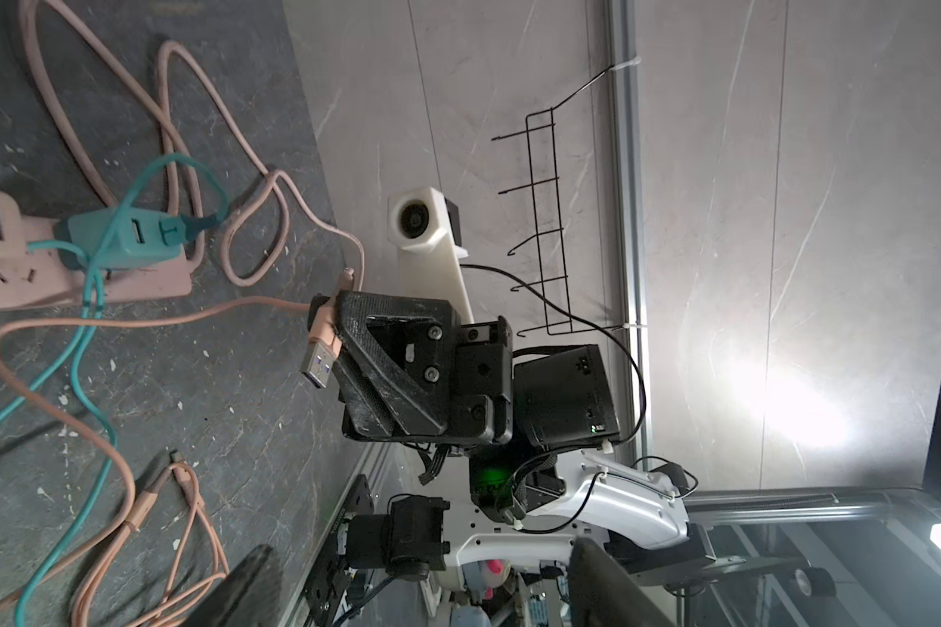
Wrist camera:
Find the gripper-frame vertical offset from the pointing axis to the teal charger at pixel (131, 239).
The gripper should go 3.7cm up.
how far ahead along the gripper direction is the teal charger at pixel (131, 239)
Close to 15.5cm.
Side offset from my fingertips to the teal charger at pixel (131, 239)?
Estimate: 15.8cm to the left.
